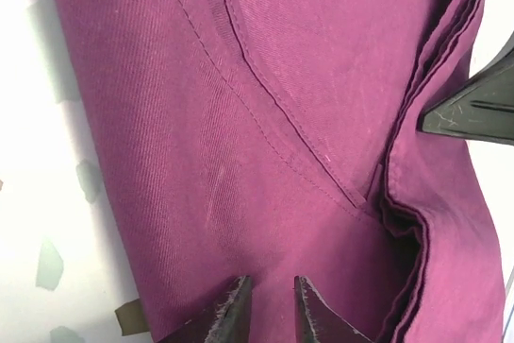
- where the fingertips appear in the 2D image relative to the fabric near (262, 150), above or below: below
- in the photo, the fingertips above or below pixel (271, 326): above
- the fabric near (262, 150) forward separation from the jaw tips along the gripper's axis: 3.6 cm
